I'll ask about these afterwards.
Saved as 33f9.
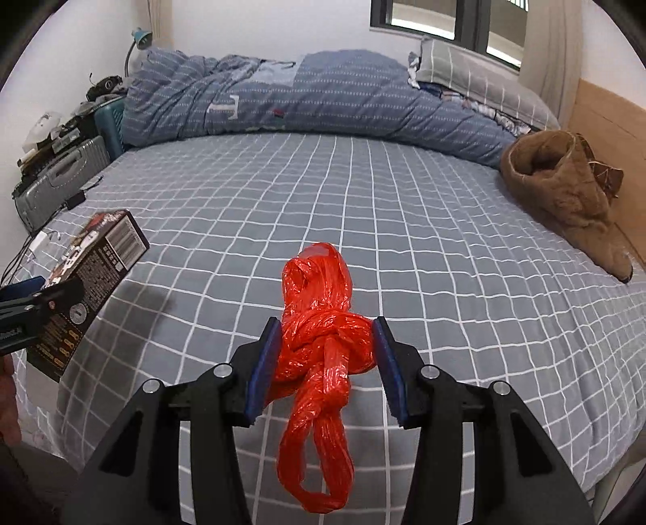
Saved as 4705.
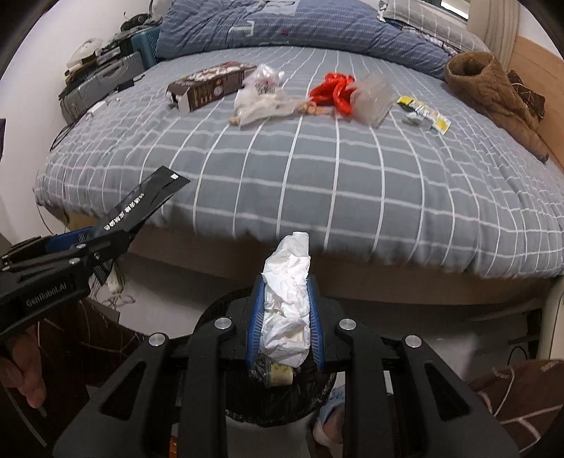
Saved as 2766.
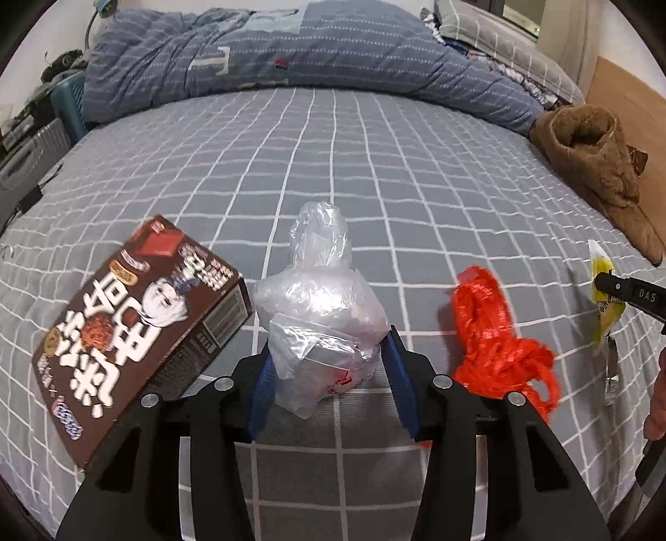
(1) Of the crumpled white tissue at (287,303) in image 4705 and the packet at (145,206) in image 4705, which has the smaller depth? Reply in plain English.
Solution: The crumpled white tissue, by the look of it.
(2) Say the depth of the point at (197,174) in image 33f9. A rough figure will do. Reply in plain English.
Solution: 51 cm, roughly.
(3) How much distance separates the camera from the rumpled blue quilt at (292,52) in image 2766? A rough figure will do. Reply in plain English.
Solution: It's about 46 cm away.
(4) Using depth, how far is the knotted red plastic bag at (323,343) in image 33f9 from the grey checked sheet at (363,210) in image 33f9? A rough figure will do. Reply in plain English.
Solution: About 33 cm.
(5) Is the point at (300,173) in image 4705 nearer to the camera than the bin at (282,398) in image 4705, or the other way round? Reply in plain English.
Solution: It's the point at (300,173) in image 4705.
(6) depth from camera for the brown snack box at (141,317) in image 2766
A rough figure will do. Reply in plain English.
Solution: Roughly 10 cm from the viewpoint.
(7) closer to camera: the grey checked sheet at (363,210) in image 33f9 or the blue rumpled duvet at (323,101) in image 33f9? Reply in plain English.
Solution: Pretty sure it's the grey checked sheet.
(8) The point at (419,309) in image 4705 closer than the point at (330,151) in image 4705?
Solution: no
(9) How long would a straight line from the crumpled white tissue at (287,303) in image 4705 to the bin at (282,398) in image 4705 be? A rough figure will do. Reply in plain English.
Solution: About 44 cm apart.
